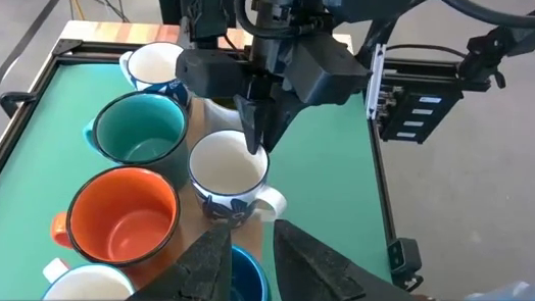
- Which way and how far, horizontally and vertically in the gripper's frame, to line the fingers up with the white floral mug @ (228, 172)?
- The sideways and vertical offset from the gripper's axis to the white floral mug @ (228, 172) is 5 millimeters to the left and 62 millimeters down.
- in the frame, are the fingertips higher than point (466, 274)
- Yes.
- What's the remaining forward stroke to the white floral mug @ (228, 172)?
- The white floral mug @ (228, 172) is 236 millimeters ahead.
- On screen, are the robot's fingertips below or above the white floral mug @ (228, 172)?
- The robot's fingertips appear below the white floral mug @ (228, 172) in the image.
